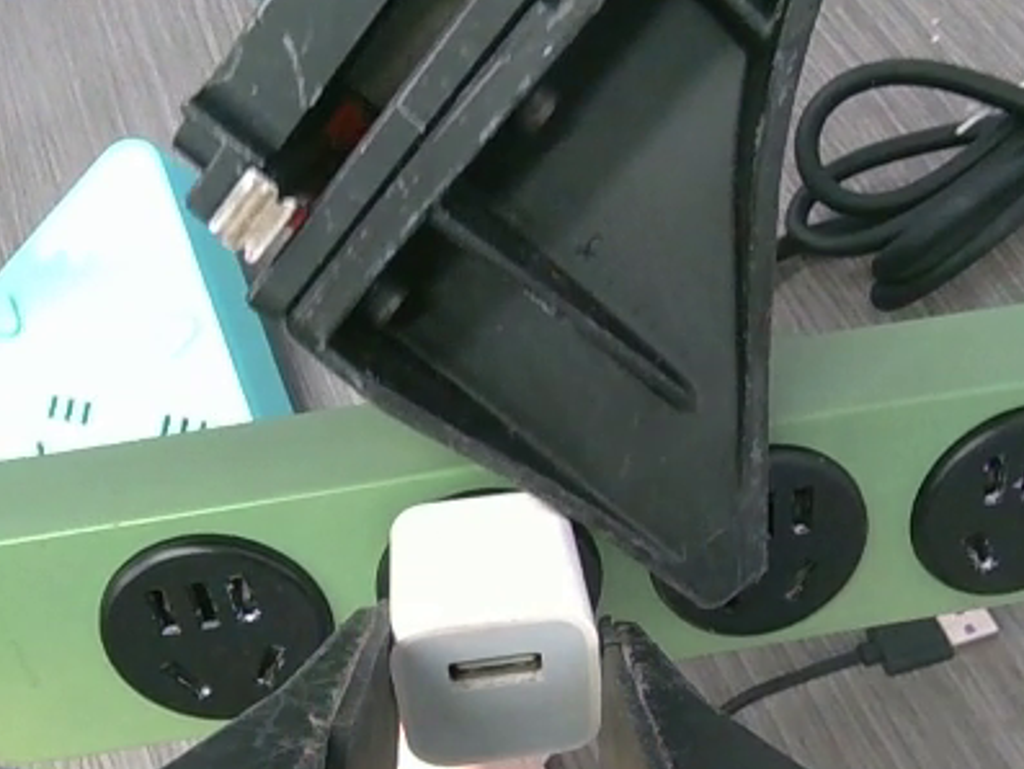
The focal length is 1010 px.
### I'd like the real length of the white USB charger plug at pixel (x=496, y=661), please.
3.8 cm

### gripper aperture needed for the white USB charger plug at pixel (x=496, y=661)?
2.5 cm

